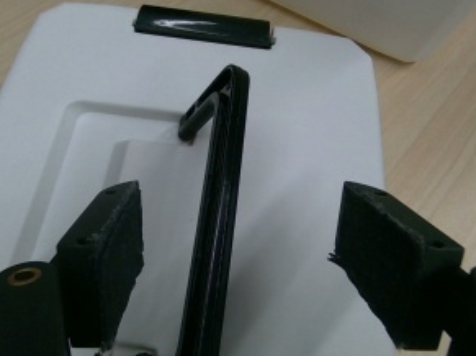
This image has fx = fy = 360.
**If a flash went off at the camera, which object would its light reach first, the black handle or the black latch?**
The black handle.

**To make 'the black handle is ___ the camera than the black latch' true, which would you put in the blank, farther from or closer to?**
Closer to.

